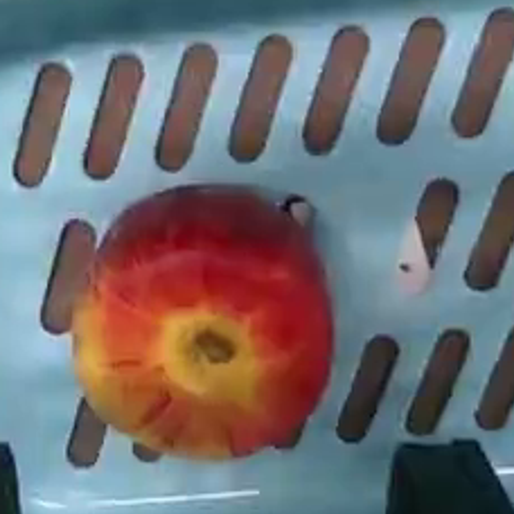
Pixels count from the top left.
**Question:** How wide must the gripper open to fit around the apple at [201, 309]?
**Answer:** About 0.064 meters

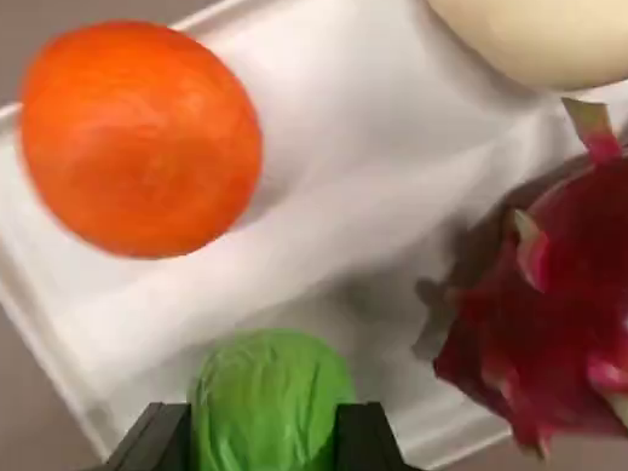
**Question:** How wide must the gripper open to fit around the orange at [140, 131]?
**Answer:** About 0.066 meters

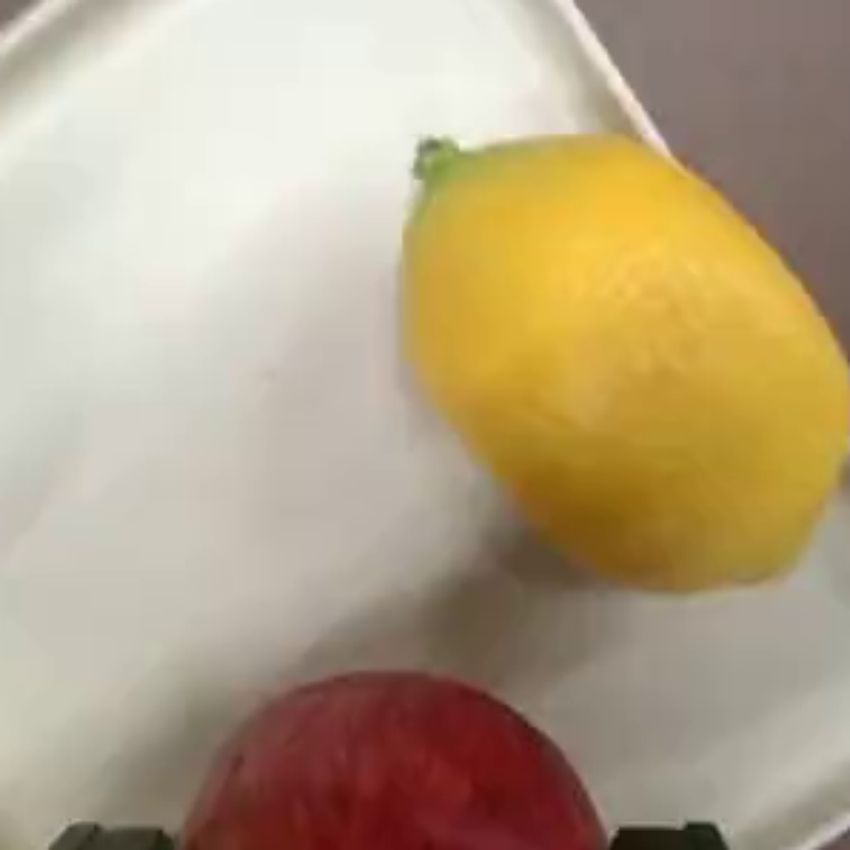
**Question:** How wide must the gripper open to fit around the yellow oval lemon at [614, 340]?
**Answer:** About 0.055 meters

